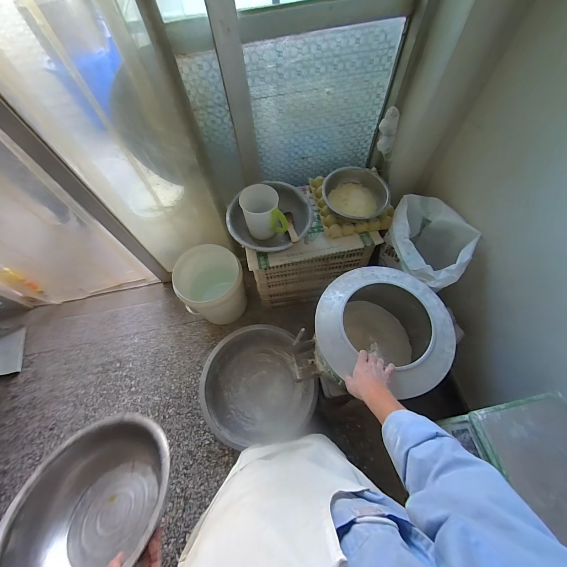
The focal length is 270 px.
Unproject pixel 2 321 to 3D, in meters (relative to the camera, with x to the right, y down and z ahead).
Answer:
(-1.708, 0.232, 1.627)

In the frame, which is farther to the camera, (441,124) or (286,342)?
(286,342)

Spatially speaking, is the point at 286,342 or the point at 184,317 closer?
the point at 286,342

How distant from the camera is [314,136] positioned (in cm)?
102.6

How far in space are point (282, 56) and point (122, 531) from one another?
1243 millimetres

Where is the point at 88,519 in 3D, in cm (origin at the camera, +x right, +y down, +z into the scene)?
(-43.8, 53.0, 60.1)

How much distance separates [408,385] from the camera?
0.649 meters

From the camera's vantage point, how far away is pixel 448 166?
3.461ft

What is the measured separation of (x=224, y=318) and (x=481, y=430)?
107.7 cm

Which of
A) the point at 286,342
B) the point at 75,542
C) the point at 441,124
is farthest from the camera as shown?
the point at 286,342

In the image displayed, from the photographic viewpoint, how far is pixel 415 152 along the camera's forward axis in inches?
39.19

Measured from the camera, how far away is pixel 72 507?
0.617 meters

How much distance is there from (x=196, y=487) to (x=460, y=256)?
140.2cm

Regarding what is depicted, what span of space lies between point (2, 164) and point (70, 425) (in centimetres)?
119.7

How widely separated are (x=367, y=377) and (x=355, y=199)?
2.319ft

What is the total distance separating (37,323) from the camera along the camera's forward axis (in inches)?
62.85

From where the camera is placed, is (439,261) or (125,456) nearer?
(125,456)

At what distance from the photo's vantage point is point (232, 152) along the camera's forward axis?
998 mm

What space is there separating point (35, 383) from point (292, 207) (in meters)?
1.637

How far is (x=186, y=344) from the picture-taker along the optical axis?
1.472 metres

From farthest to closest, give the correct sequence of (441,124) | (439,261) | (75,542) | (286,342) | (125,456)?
(286,342) → (439,261) → (441,124) → (125,456) → (75,542)

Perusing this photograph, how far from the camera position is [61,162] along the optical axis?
0.896 metres

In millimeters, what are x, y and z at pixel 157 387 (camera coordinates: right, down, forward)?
(-654, 537, 1391)
